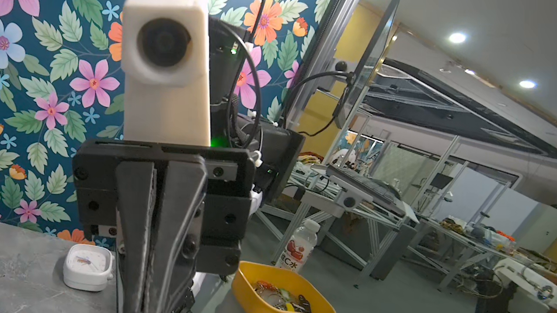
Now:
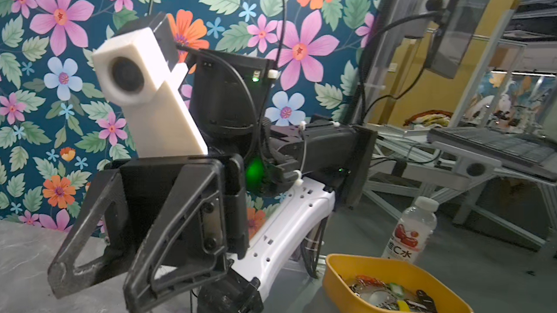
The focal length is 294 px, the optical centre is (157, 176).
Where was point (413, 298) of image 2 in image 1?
[296, 302]
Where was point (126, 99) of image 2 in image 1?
[152, 75]
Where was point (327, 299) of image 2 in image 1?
[235, 300]
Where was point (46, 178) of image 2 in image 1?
out of view
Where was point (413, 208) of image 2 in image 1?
[302, 227]
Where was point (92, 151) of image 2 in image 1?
[24, 130]
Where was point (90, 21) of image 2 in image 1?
out of view
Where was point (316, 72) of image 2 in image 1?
[250, 100]
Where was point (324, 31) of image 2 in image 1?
[261, 66]
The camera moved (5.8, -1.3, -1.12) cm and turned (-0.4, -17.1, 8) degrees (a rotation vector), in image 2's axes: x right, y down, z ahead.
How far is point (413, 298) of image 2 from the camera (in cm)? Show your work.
Match in image 1: (296, 302)
Lens distortion: small, but non-square pixels can throw off triangulation
Estimated depth: about 63.4 cm
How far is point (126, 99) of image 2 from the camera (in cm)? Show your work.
Match in image 1: (152, 75)
Lens distortion: small
Corrected for the turn = (152, 75) rotated by (0.4, 17.1, -8) degrees = (227, 65)
Parallax in x = 227 - 126 = 101 px
Pixels from centre = 227 - 157 = 70 px
Depth = (focal length * move right - pixels from centre * move ahead) / parallax = (294 * 5.8 - 70 * (-1.12)) / 101 = (1705.2 - (-78.4)) / 101 = 1783.6 / 101 = 17.7 cm
